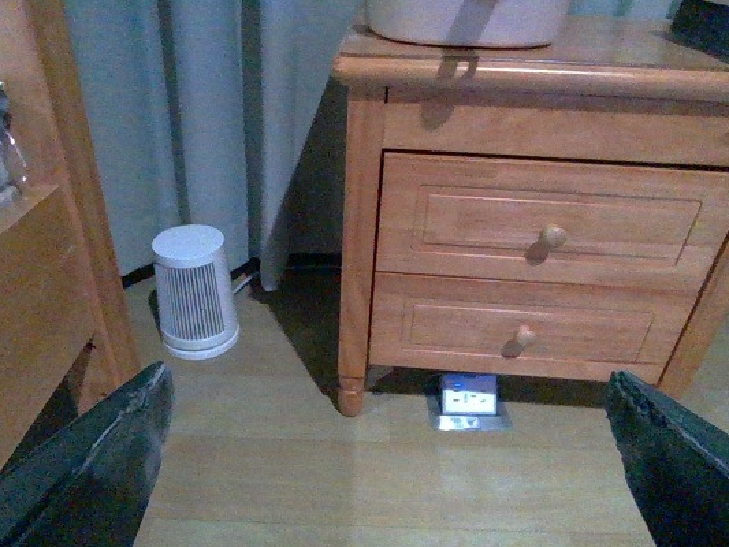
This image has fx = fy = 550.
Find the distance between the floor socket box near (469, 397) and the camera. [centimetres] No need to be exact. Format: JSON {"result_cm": 81}
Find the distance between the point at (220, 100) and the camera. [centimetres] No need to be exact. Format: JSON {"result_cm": 87}
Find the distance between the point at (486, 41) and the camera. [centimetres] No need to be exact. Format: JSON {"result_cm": 56}
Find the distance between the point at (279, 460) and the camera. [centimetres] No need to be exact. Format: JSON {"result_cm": 73}
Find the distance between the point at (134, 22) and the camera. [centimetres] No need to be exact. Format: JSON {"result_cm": 82}
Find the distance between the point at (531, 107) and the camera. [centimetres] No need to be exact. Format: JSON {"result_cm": 55}
